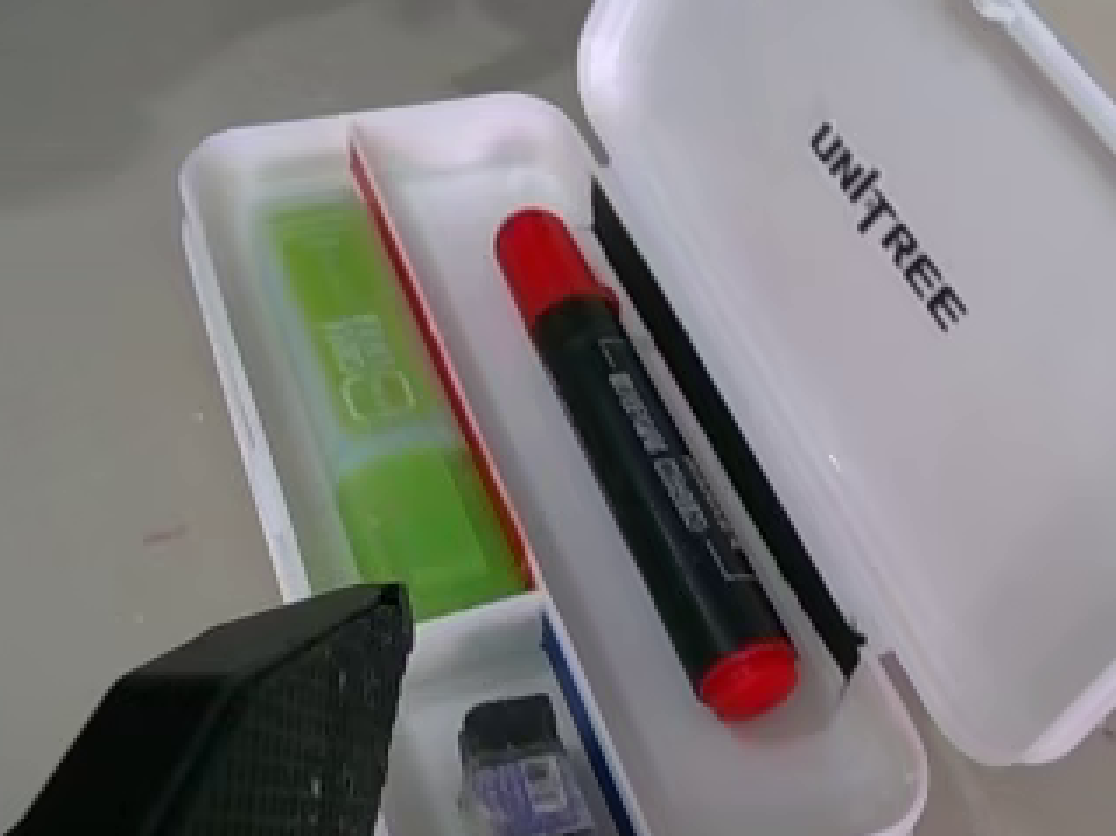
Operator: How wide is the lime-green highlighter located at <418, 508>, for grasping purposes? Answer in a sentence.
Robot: The lime-green highlighter located at <418, 508> is approximately 2.4 centimetres in width.
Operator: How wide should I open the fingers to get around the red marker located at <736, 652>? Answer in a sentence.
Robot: To grasp the red marker located at <736, 652>, the gripper must open about 1.7 centimetres.
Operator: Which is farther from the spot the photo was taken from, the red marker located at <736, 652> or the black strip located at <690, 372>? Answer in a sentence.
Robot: Of the red marker located at <736, 652> and the black strip located at <690, 372>, the one farther from the camera is the black strip.
